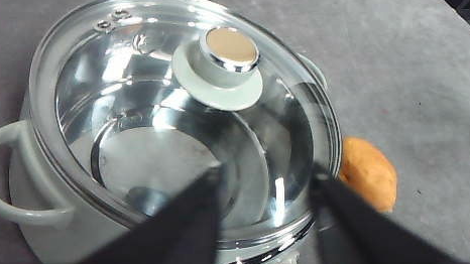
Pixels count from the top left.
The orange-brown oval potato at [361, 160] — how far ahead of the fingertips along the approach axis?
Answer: 30.5 cm
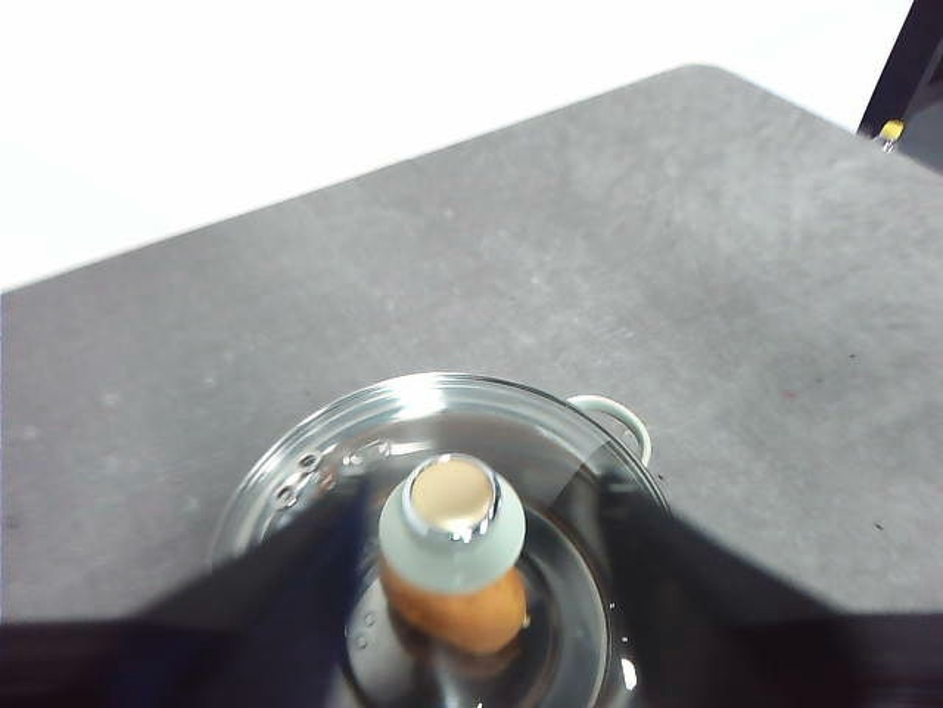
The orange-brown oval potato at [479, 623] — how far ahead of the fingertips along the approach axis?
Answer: 18.4 cm
